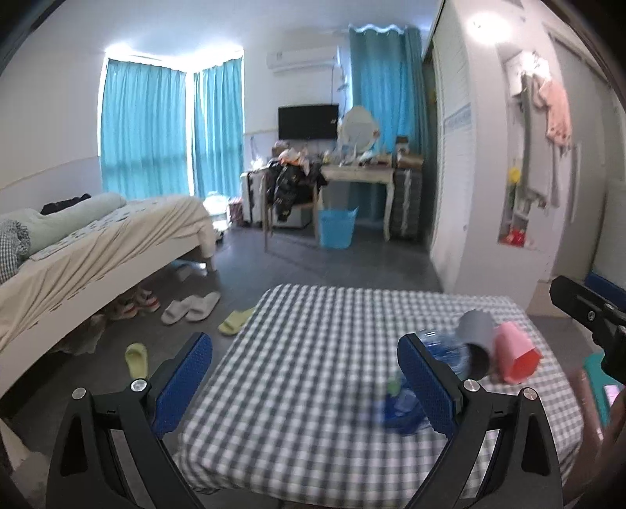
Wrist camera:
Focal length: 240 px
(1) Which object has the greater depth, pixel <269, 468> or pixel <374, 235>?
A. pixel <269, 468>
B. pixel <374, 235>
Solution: B. pixel <374, 235>
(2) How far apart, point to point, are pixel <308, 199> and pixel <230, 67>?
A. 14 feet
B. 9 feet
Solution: B. 9 feet
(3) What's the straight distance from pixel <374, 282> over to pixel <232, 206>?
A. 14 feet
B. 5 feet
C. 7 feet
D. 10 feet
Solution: C. 7 feet
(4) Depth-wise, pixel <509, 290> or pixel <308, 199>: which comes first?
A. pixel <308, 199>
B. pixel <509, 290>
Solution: B. pixel <509, 290>
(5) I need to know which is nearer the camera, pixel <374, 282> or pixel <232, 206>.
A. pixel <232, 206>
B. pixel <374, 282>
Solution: B. pixel <374, 282>
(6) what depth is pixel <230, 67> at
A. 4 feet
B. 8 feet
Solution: B. 8 feet
